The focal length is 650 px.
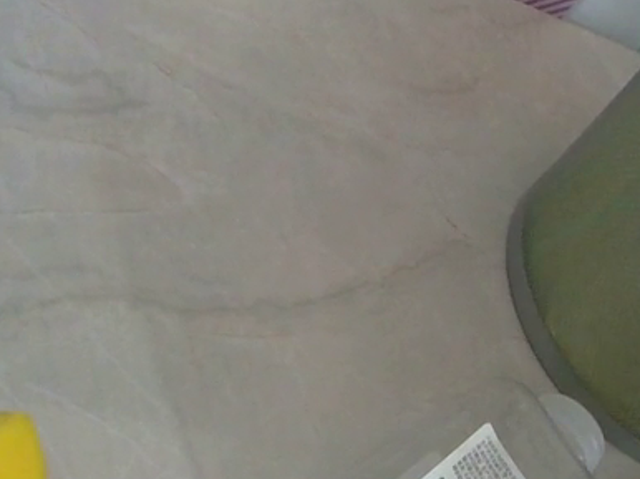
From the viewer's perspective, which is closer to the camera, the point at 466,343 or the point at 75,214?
the point at 75,214

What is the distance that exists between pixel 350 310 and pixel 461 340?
0.212ft

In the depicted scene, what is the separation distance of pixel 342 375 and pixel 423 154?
0.524 ft

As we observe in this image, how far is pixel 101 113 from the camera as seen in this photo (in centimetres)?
34.4

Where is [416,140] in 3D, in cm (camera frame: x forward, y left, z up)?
(41.4, -6.3, 6.4)

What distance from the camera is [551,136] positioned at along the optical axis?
46.3cm

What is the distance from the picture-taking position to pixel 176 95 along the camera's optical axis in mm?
366

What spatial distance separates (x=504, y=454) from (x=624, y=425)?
4.41 inches

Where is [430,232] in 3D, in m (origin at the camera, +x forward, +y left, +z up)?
(0.379, -0.065, 0.004)

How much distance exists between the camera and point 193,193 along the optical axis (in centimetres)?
33.9

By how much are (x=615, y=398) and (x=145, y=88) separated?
0.988ft

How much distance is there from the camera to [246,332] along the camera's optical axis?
31.2 cm

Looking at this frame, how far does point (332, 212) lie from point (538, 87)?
228 mm

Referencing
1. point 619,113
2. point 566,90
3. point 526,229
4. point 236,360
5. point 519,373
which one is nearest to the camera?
point 236,360

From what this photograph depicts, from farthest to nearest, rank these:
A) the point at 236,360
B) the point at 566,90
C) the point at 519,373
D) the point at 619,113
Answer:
the point at 566,90, the point at 519,373, the point at 619,113, the point at 236,360

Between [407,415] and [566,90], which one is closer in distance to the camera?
[407,415]

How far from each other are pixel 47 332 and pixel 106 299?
2.8cm

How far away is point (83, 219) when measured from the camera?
1.024 ft

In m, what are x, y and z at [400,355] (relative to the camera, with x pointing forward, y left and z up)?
(0.333, -0.041, -0.059)

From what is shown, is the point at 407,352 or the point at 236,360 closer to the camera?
the point at 236,360

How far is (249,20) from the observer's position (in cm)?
41.5

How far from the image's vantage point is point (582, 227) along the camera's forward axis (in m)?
0.331

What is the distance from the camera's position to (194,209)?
1.098 feet
